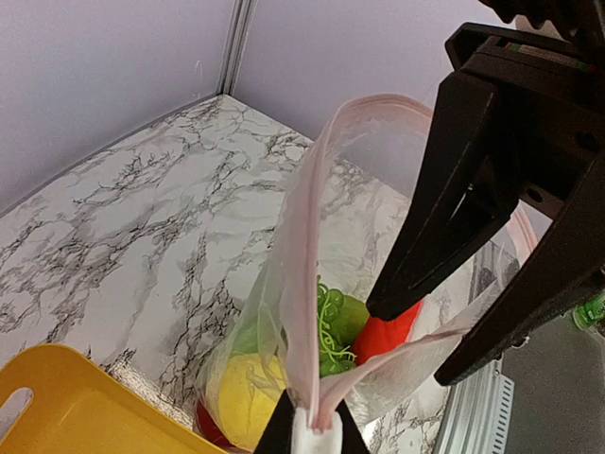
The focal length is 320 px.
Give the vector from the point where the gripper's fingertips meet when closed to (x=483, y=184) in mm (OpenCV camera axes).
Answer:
(64, -71, 13)

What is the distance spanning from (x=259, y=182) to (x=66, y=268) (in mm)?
348

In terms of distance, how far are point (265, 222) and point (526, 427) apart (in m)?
0.562

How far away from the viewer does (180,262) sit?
16.02 inches

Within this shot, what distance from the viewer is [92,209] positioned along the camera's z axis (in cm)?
40.8

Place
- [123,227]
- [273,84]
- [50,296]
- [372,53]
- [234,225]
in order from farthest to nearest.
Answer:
[273,84] → [372,53] → [234,225] → [123,227] → [50,296]

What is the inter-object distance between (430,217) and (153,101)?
2.154 feet

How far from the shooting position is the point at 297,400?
0.075 meters

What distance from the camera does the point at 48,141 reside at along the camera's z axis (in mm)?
388

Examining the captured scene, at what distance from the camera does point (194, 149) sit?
56.1cm

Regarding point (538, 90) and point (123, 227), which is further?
point (123, 227)

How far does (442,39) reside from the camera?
47.9cm

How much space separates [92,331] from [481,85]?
0.414 meters

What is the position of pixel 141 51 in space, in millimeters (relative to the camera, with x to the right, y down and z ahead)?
(-304, -331, 462)

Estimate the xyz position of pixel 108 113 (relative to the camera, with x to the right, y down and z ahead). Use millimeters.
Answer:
(-368, -219, 481)

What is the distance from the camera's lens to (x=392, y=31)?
0.513 m

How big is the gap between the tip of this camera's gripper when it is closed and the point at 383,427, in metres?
0.322

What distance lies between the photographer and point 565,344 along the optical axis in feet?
1.742

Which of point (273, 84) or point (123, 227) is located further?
point (273, 84)

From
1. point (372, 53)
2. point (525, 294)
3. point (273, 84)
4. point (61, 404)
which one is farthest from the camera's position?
point (273, 84)

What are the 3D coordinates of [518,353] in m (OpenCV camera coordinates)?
(0.391, 0.223, 0.477)

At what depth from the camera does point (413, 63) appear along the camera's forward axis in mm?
534

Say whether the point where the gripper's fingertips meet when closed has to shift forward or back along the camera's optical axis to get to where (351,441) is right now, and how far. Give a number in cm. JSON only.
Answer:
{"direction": "back", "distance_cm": 3.1}

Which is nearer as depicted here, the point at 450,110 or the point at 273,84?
the point at 450,110

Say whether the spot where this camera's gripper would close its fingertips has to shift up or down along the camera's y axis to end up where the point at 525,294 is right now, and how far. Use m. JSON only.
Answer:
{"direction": "up", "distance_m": 0.039}

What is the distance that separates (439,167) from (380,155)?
61.3 centimetres

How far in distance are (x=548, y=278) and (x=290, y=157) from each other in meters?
0.601
